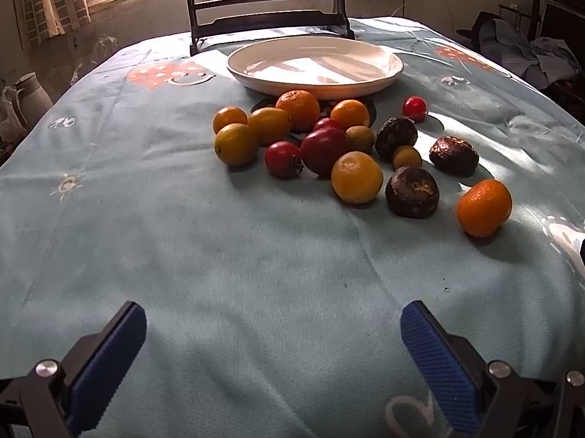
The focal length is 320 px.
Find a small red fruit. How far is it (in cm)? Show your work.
Position in the image: (282, 157)
Endpoints: (279, 141), (287, 179)
Apparent size = √((287 - 279)² + (179 - 141)²) = 39 px
Real size ≈ 3.1 cm
Distance from the camera = focal length · real size / apparent size = 320 · 3.1 / 39 = 25.4 cm
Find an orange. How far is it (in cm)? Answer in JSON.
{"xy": [483, 208], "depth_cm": 17.9}
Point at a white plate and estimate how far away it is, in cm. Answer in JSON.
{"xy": [336, 67], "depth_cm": 45.0}
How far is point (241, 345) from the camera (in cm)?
15.0
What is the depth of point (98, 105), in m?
0.418
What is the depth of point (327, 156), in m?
0.241
